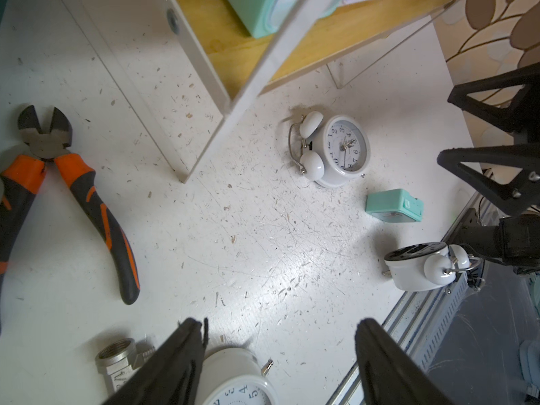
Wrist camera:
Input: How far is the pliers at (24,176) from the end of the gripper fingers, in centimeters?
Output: 20.0 cm.
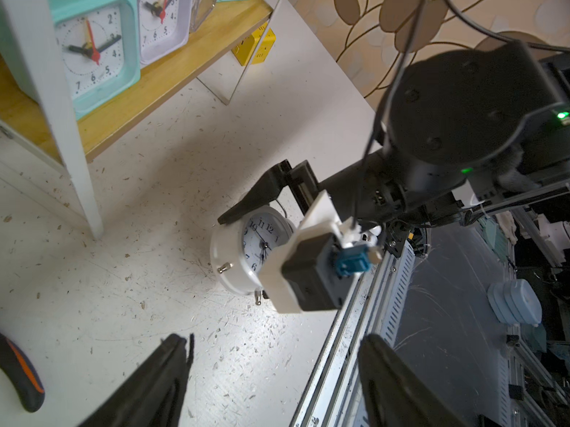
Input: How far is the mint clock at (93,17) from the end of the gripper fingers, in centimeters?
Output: 17.1 cm.
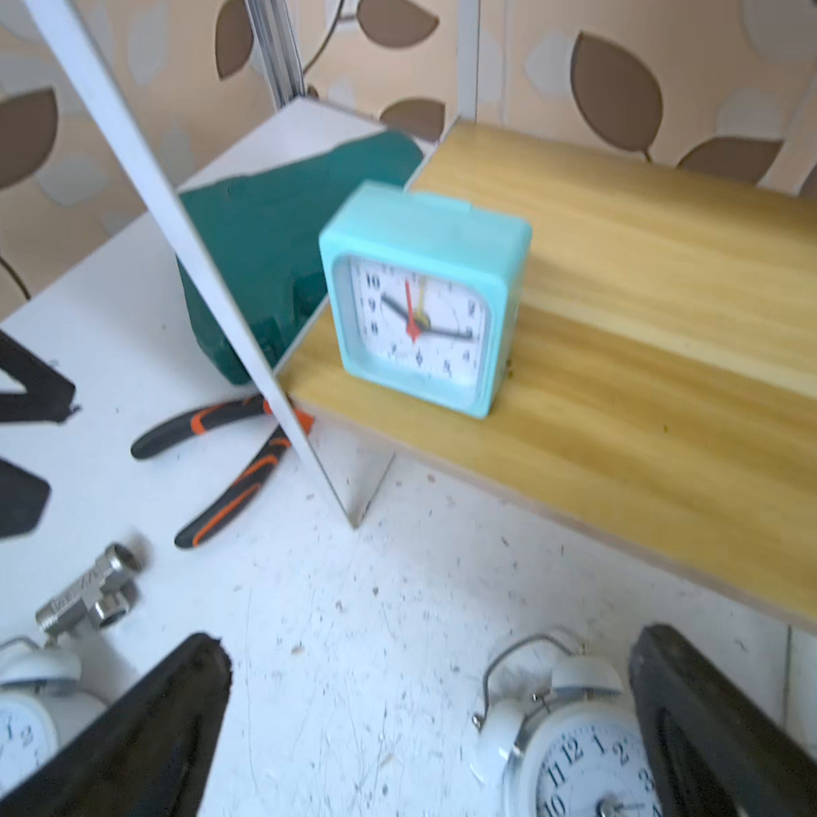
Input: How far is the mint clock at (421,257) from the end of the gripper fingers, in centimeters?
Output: 9.5 cm.
